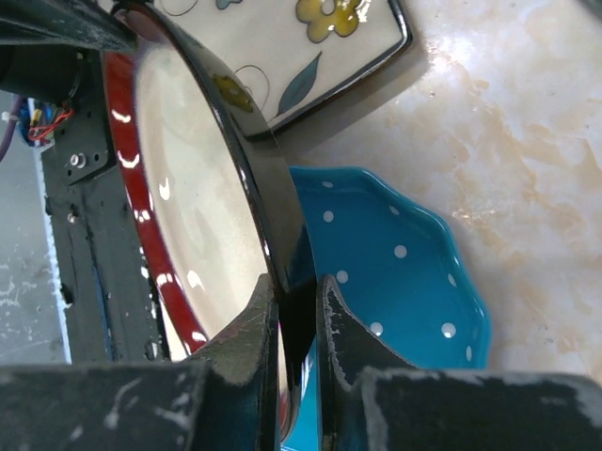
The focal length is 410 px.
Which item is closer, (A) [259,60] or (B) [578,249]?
(B) [578,249]

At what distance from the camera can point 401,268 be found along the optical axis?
22.3 centimetres

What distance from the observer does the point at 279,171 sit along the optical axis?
0.408 feet

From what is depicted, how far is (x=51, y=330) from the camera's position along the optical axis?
40.1 centimetres

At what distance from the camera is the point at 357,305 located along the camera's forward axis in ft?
0.776

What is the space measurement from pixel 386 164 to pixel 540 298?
0.108 metres

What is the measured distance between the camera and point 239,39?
279 mm

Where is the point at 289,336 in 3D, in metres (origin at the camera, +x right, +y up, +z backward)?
(-0.003, -0.025, -0.090)

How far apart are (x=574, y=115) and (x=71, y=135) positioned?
1.276 feet

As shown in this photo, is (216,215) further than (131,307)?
No

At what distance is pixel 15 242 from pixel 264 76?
0.343 metres

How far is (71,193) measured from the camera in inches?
15.01

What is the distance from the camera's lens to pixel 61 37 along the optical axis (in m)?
0.153

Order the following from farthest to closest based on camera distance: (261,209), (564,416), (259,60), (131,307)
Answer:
(131,307)
(259,60)
(261,209)
(564,416)

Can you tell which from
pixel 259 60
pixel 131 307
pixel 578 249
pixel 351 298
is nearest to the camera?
pixel 578 249

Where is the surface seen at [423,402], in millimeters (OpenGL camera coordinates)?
(10, -14, -32)

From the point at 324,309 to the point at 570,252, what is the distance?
0.151 meters

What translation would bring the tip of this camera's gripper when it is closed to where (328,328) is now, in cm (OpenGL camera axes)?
(0.6, -0.2, 5.5)

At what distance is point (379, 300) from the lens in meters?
0.230

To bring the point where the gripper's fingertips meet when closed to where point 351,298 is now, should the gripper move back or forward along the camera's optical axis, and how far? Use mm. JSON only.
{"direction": "forward", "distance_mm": 89}

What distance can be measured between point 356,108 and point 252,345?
0.194 m

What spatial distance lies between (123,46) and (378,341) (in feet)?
0.479

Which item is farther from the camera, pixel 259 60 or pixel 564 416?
pixel 259 60

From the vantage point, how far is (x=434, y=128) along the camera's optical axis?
0.737ft

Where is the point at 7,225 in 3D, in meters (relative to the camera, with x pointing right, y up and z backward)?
(-0.313, -0.001, -0.440)

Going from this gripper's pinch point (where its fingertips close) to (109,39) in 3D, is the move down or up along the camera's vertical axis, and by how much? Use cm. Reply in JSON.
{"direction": "up", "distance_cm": 9.0}

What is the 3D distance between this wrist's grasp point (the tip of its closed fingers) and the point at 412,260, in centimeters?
9.3
